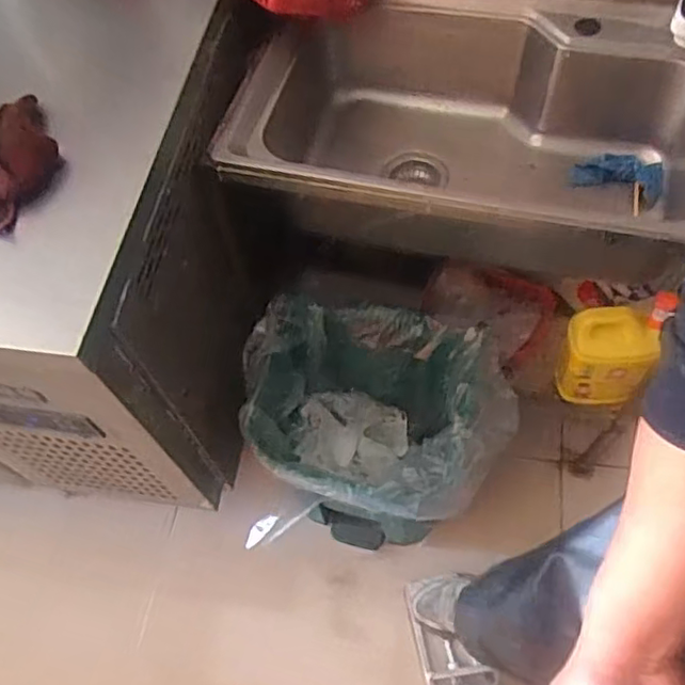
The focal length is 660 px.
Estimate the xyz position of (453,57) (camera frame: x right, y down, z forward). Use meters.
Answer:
(0.183, -0.468, 1.089)

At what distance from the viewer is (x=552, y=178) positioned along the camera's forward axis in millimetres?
1046

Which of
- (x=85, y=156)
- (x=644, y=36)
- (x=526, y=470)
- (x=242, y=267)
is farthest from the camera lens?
(x=526, y=470)

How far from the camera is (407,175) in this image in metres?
1.12

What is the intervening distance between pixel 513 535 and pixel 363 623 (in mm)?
361

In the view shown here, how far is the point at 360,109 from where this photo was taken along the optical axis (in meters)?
1.18

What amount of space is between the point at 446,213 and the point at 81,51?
62.9cm

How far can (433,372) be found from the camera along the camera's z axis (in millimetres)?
1142

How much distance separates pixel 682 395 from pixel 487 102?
35.69 inches

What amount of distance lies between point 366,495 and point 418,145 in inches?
23.12

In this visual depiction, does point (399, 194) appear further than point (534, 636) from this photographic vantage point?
Yes

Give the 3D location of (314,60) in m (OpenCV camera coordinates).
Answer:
(-0.048, -0.478, 1.126)

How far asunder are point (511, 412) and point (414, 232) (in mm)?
358

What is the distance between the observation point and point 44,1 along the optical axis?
100.6 cm

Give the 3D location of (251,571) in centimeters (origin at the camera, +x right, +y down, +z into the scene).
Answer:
(-23.6, 59.3, 171.9)

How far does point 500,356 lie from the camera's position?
3.576 feet

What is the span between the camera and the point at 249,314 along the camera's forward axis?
1.22 metres

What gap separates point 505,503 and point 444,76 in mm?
857

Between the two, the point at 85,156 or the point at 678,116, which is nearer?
the point at 85,156

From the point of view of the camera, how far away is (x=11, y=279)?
71.4 centimetres

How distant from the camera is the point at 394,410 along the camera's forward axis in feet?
3.88

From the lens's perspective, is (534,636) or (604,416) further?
(604,416)

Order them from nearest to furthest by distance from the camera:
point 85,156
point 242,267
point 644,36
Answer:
point 85,156 → point 644,36 → point 242,267
